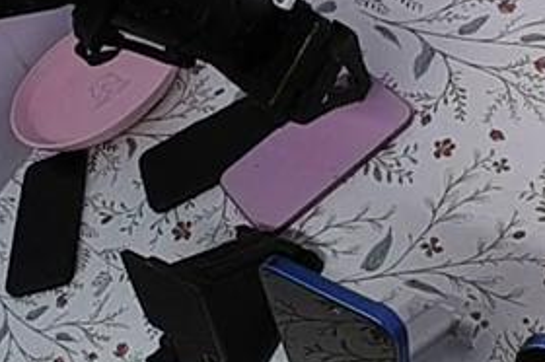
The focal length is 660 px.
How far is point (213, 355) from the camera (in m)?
0.378
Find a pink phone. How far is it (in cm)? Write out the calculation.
Position in the image: (300, 162)
Endpoints: (242, 210), (389, 92)
Apparent span = √((389 - 242)² + (210 - 92)²) = 189 px
Physical span ≈ 14.6 cm
Depth = focal length · physical span / apparent span = 660 · 14.6 / 189 = 51.0 cm
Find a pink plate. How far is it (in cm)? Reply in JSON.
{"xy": [71, 104], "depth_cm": 66.9}
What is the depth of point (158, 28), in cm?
35.2
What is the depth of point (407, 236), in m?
0.421
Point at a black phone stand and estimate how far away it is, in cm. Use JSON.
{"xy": [205, 302], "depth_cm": 34.9}
